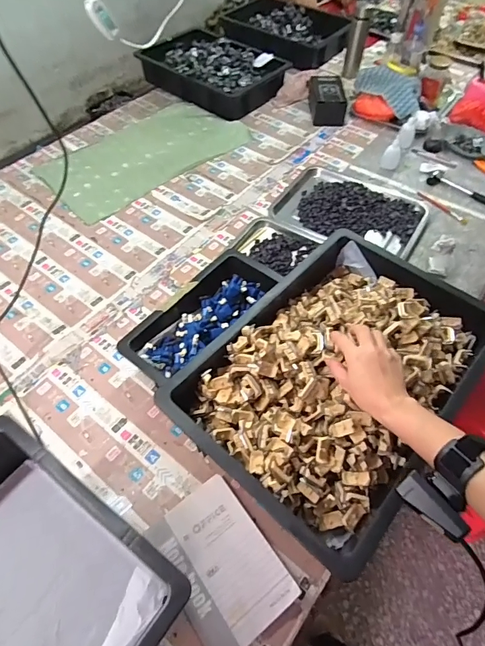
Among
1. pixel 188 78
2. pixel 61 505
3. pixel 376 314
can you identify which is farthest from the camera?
pixel 188 78

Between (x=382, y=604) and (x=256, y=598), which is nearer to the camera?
(x=256, y=598)

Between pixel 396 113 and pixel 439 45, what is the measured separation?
795 millimetres

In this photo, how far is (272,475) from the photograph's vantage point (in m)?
0.48

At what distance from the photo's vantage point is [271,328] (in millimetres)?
609

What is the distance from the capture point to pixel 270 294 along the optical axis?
2.127ft

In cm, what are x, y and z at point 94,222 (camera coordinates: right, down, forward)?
(-38.1, -25.9, 102.5)

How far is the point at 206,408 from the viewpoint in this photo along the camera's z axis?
1.860 ft

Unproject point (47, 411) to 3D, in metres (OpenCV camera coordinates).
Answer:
(-0.356, 0.161, 0.728)

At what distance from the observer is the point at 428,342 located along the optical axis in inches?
22.53

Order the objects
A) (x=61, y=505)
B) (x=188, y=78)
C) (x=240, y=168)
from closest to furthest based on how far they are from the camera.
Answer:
(x=61, y=505) < (x=240, y=168) < (x=188, y=78)

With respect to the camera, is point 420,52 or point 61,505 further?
point 420,52

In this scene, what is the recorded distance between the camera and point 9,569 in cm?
48.1

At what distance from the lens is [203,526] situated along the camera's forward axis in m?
0.60

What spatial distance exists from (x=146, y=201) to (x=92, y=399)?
0.58 m

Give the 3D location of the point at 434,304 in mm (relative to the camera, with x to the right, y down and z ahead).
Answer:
(322, -30, 670)

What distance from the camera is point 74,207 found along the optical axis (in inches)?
41.60

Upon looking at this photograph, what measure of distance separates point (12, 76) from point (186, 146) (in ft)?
5.33

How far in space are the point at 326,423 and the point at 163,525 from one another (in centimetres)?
30.1

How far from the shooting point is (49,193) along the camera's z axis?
108.8 centimetres

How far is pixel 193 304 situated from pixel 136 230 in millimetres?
341

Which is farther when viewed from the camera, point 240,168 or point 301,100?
point 301,100

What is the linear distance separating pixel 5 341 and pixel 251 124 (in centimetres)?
99.3
